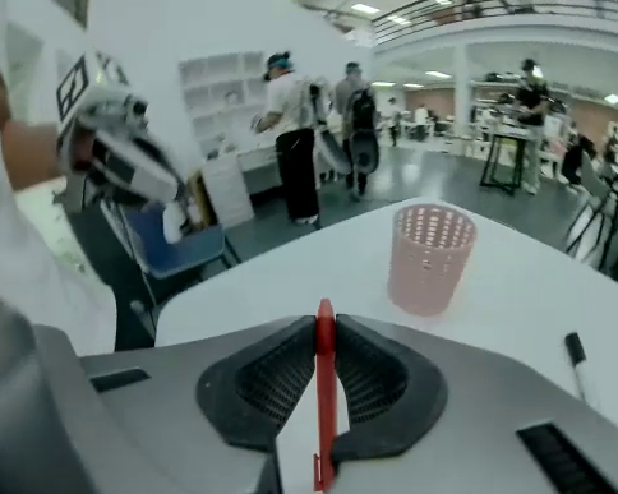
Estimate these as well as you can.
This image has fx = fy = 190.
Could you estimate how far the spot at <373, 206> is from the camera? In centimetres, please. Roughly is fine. I'd say 205 centimetres.
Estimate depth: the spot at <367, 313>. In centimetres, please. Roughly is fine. Its depth is about 23 centimetres.
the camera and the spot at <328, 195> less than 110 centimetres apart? no
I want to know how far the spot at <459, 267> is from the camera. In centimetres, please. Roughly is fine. 15 centimetres, roughly.
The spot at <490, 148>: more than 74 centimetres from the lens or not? yes
